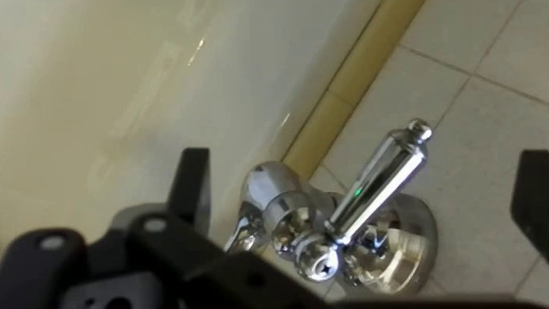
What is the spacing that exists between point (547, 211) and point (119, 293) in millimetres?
105

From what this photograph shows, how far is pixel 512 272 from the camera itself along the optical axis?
28.1 cm

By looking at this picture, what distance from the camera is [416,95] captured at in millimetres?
391

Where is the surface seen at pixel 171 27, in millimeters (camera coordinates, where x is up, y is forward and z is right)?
(125, 547, -101)

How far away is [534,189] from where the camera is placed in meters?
0.153

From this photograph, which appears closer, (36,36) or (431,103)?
(431,103)

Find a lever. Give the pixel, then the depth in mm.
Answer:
(382, 184), 245 mm

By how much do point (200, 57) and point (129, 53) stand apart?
69 mm

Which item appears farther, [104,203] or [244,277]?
[104,203]

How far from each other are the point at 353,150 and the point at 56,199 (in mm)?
322

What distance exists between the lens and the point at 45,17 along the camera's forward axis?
20.17 inches

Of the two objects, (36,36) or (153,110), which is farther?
(153,110)

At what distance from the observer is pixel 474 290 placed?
0.296m

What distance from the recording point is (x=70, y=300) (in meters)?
0.099

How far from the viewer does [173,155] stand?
0.592 meters

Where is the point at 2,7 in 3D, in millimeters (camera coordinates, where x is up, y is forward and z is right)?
(133, 498, -246)

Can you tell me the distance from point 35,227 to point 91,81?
163 millimetres

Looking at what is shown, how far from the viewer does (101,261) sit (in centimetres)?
11.3
